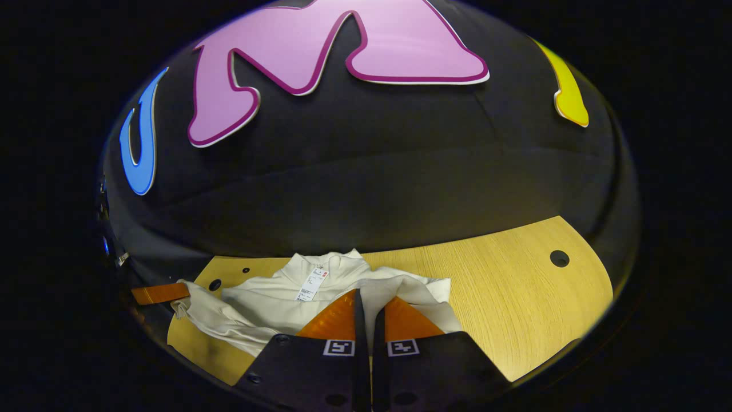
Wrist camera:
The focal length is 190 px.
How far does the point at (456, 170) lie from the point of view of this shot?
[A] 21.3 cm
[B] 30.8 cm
[A]
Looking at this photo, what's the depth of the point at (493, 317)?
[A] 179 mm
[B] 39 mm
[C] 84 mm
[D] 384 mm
[A]
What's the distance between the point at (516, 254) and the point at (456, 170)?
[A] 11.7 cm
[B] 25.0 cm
[B]
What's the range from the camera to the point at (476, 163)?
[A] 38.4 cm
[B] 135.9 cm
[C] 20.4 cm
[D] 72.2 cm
[C]
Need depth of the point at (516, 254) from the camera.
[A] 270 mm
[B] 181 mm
[A]
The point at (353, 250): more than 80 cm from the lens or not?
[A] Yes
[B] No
[B]
